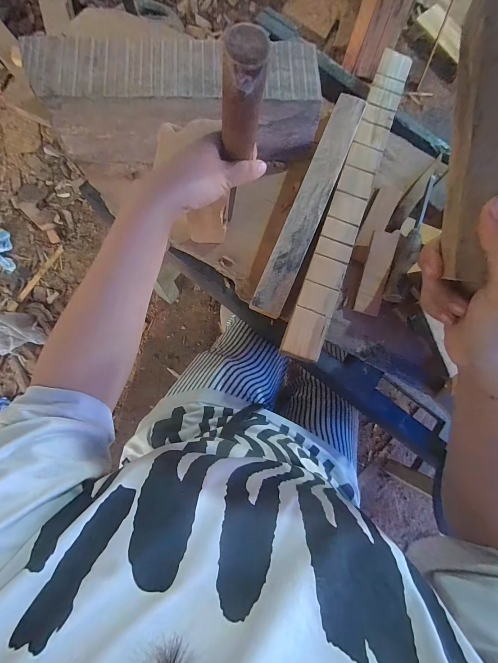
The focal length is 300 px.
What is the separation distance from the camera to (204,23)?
1393 mm

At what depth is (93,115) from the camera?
445mm

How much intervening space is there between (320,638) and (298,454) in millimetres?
244

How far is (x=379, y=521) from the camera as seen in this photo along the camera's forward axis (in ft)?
3.608

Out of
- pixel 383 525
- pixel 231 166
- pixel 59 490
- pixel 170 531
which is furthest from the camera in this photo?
pixel 383 525

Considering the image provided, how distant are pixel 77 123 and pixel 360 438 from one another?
1.236m

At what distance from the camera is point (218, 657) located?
0.150m

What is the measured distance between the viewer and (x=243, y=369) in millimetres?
524

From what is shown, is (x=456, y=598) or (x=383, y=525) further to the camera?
(x=383, y=525)

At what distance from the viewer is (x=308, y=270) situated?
474mm

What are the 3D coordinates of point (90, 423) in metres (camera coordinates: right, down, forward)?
(-0.143, 0.084, 0.268)

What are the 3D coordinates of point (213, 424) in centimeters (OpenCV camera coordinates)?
(-5.2, 13.8, 44.0)

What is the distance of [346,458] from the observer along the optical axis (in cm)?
50.9

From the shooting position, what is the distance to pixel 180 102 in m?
0.444

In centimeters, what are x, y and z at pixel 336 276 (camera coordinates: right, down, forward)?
(13.9, -8.7, 46.9)

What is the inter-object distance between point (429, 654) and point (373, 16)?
6.431 feet

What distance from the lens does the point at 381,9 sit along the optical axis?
1269mm

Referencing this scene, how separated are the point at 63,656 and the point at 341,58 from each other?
6.543ft

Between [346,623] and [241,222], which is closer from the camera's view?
[346,623]

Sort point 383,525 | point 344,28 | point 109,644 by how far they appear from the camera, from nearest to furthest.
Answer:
point 109,644
point 383,525
point 344,28

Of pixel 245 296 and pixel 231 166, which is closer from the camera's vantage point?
pixel 231 166

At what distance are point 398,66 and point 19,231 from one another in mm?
1345

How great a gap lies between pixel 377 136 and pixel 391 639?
0.655 metres
